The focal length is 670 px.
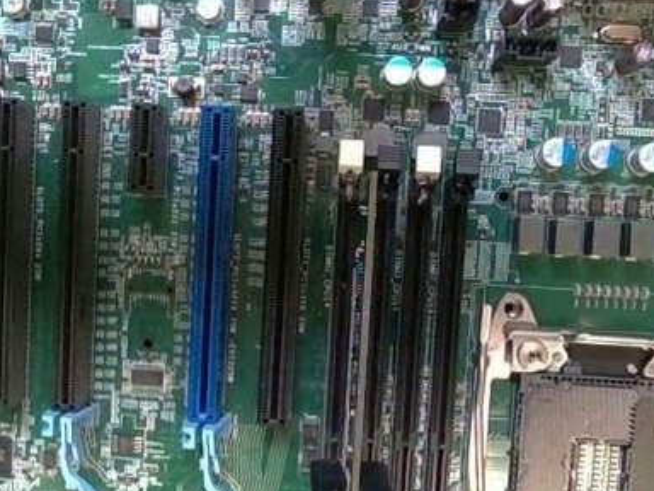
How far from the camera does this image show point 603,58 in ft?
0.652

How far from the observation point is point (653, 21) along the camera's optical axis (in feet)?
0.652

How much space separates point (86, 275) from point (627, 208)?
0.522ft

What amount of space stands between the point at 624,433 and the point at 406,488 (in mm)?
65

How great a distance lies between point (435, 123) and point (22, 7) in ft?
0.416

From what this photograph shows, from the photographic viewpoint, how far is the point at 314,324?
7.77 inches

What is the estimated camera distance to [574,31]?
19.9cm

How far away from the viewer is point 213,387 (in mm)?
192

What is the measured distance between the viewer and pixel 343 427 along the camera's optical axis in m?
0.195

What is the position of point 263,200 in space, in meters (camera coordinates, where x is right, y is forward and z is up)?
(-0.019, 0.198, 0.013)

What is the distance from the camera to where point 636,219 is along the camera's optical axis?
197 mm

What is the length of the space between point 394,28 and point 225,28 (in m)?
0.049

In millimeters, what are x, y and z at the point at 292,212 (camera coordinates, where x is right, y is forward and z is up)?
(-10, 193, 9)

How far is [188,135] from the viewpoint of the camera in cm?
19.9

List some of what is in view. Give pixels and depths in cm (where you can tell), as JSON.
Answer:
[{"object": "ram", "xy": [356, 382]}, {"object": "CPU socket", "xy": [603, 461], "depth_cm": 19.5}]
